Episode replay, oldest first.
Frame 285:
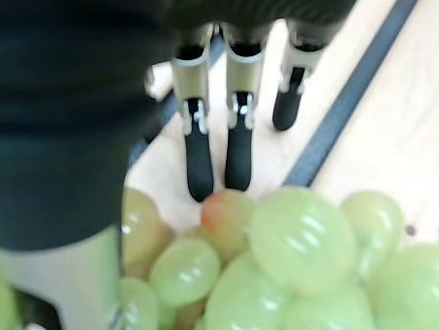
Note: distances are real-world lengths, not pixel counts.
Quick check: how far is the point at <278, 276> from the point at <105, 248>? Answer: ~0.050 meters
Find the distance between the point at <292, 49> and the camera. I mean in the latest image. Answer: ~0.129 meters
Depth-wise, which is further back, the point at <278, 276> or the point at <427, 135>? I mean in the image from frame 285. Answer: the point at <427, 135>
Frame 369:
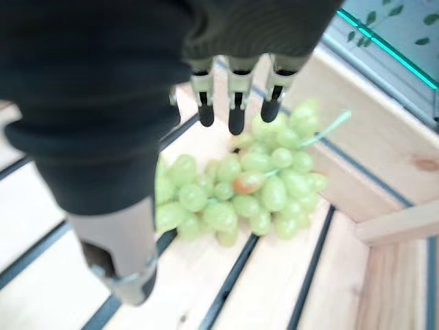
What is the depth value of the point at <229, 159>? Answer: ~0.204 meters
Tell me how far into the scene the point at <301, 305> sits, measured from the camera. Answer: ~0.203 meters
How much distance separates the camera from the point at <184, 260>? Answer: ~0.191 meters
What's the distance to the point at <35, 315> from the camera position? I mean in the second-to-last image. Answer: ~0.059 meters
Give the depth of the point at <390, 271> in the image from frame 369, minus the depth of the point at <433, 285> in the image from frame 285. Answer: 0.127 meters
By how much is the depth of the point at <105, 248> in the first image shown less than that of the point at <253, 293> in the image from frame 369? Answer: 0.136 meters
